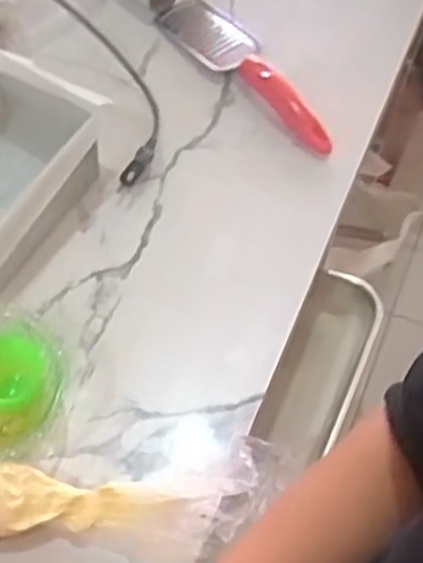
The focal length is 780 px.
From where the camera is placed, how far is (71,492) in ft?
1.663

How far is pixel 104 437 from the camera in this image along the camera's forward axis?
0.556 m

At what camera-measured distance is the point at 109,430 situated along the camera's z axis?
1.833 ft

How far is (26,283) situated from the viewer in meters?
0.624

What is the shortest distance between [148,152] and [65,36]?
159mm

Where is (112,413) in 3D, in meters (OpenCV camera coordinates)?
(-0.073, 0.098, 0.566)

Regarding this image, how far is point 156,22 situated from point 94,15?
67mm

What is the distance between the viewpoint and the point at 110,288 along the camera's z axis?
62.7 centimetres

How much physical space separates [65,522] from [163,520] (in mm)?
67

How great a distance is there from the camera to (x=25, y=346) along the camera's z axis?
1.863 ft

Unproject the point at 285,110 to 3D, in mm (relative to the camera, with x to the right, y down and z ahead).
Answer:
(62, -146, 726)

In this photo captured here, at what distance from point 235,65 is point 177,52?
2.63 inches

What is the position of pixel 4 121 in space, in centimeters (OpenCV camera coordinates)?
(-18.0, -13.6, 68.7)

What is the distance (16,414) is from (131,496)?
0.383 ft

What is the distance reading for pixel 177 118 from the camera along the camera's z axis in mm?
740

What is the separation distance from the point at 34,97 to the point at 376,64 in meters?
0.456

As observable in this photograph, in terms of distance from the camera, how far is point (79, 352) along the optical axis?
59.9 cm

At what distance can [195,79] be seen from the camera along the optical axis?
749mm
